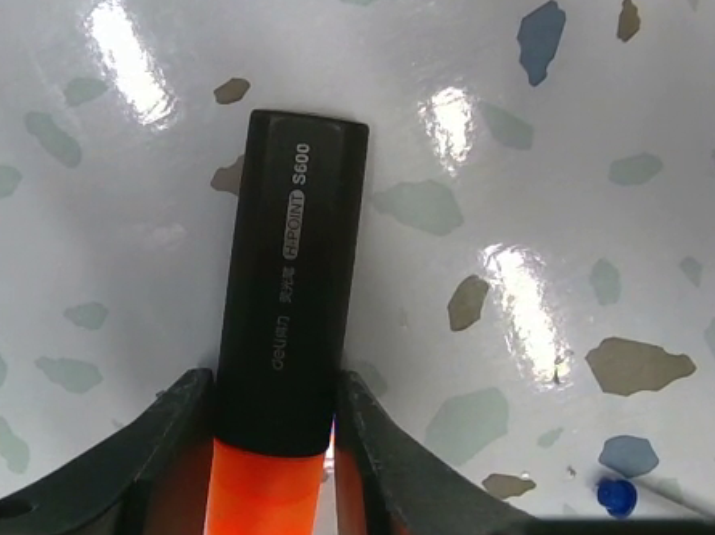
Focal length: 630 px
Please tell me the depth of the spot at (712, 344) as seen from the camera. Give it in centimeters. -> It's 15.6 centimeters away.
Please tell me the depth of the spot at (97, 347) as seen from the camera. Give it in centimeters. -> It's 14.3 centimeters away.
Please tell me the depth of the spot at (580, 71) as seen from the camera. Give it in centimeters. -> It's 13.4 centimeters away.
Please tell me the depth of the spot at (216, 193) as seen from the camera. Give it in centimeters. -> It's 13.5 centimeters away.
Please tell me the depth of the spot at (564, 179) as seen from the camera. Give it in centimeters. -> It's 14.0 centimeters away.
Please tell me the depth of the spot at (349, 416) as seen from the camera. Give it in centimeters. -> It's 11.3 centimeters away.
